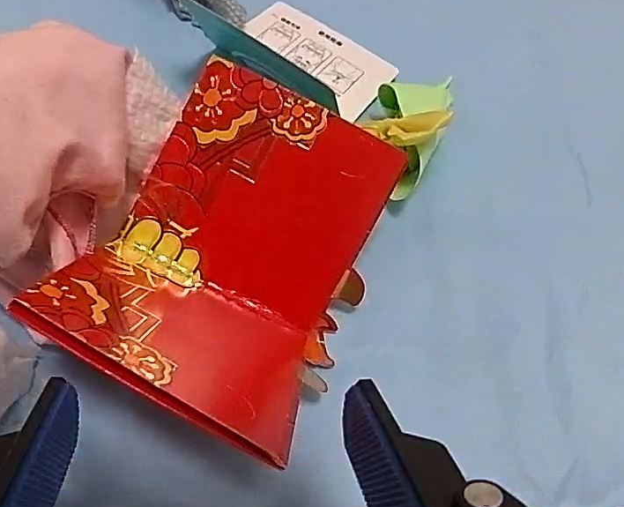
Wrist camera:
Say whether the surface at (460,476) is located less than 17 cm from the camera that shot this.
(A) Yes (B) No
A
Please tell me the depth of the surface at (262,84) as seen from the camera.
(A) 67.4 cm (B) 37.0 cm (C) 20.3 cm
C
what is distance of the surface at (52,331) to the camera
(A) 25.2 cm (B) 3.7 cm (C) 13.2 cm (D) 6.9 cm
C
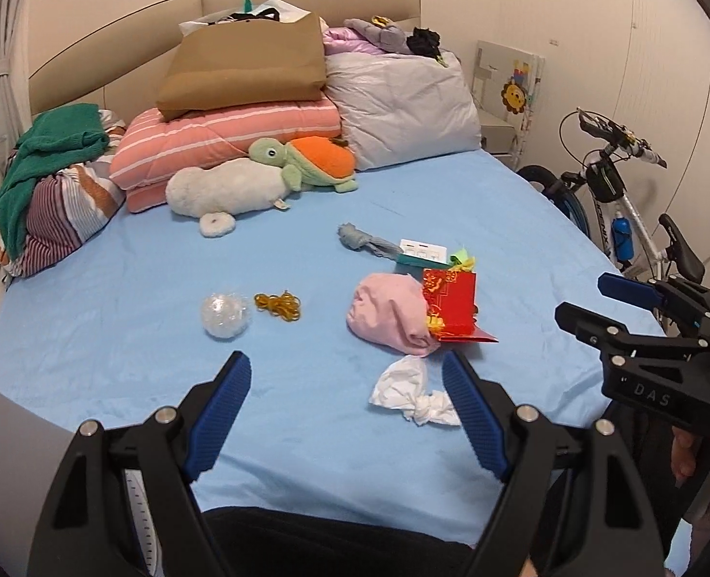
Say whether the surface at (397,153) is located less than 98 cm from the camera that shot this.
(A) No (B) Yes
B
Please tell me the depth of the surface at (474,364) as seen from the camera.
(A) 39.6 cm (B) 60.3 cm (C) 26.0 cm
A
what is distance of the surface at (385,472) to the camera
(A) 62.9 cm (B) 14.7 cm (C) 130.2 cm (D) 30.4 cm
D
